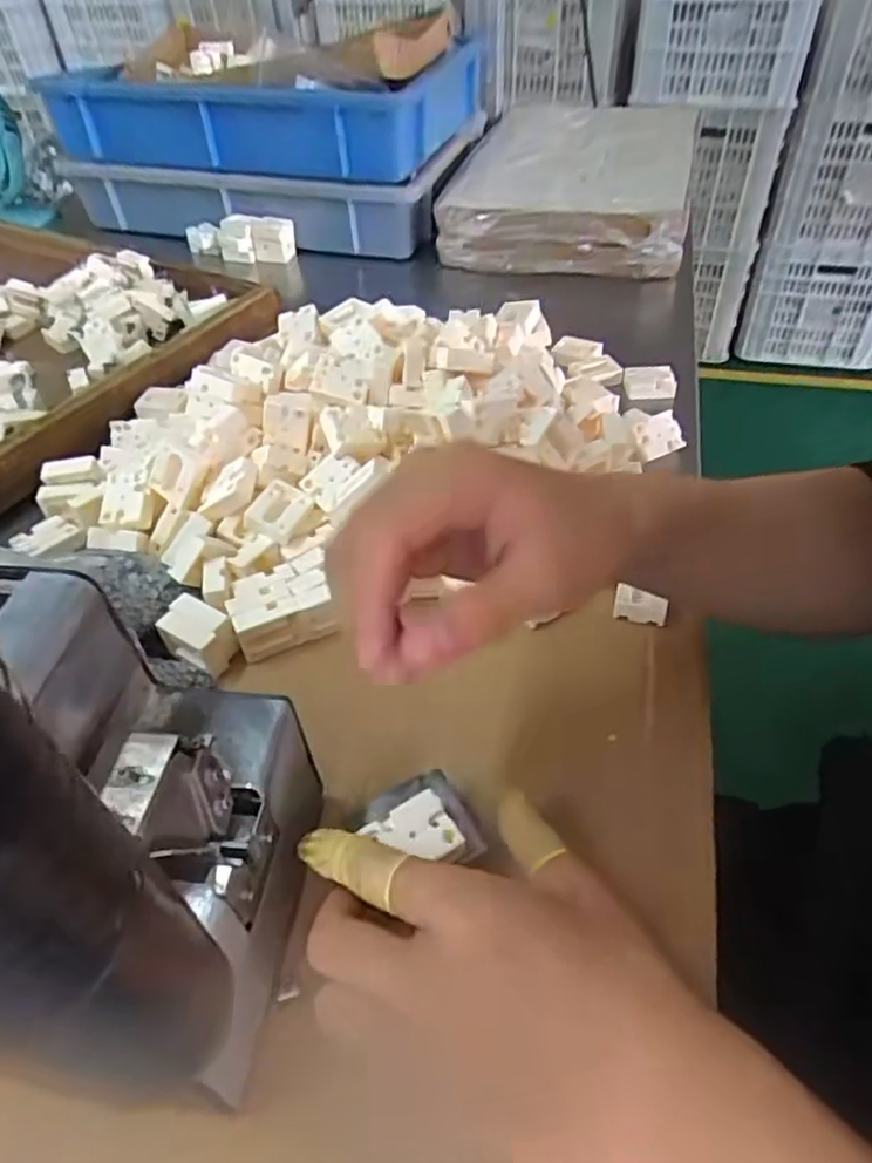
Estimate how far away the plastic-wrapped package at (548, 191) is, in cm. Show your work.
Edge pixels: (434, 203), (688, 201)
True size ≈ 28.4 cm
Apparent size = √((688 − 434)² + (203 − 201)²) = 254 px
Focal length ≈ 720 px
Distance = focal length × true size / apparent size = 720 × 28.4 / 254 = 80.5 cm
